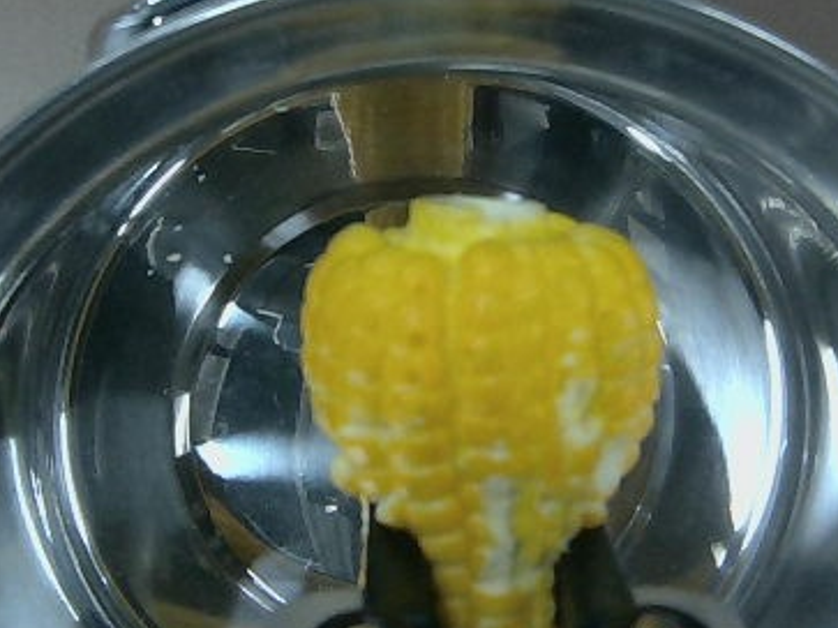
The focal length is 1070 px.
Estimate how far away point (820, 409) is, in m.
0.255
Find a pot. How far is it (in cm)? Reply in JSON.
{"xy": [68, 460], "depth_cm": 25.6}
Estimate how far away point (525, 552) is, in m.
0.137
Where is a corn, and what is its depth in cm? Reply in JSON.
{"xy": [483, 354], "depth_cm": 13.9}
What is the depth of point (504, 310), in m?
0.141
